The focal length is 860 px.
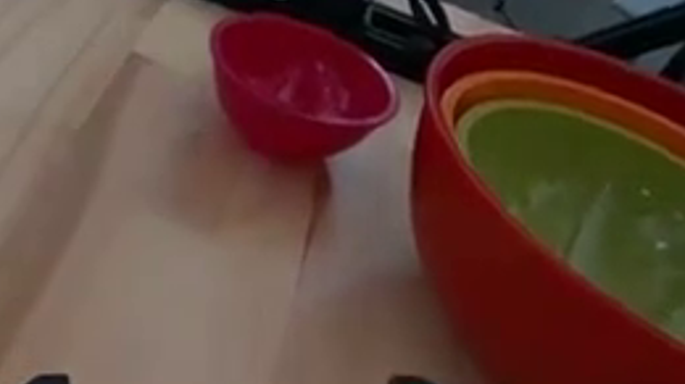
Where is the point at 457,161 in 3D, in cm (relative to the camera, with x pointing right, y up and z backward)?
(4.5, 1.2, -37.4)

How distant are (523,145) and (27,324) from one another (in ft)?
0.932

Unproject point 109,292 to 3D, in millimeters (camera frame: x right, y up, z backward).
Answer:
(-107, -46, -380)

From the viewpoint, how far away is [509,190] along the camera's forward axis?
489 millimetres

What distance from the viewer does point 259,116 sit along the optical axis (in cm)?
48.8

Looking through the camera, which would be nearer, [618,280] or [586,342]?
[586,342]

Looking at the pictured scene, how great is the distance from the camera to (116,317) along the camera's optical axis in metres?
0.370

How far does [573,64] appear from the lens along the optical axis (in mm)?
517

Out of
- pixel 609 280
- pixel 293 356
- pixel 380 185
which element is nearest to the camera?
pixel 293 356

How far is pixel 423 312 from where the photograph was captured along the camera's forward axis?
463 mm

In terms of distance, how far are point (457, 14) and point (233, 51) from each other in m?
0.334

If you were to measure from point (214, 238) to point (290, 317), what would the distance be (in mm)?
60

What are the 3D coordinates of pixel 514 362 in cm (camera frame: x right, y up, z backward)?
(7.1, -7.3, -37.7)

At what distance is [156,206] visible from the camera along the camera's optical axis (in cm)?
44.1

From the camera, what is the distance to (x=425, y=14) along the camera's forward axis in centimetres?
70.4

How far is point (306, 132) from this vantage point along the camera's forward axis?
1.610 ft

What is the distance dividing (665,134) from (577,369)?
0.689 ft

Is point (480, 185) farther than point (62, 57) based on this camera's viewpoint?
No

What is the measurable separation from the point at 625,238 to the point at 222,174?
222mm

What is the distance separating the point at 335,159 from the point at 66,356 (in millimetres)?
250

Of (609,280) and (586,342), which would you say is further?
(609,280)

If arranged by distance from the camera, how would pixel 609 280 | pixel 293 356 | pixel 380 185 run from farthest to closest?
pixel 380 185
pixel 609 280
pixel 293 356

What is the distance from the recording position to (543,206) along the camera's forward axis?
498mm
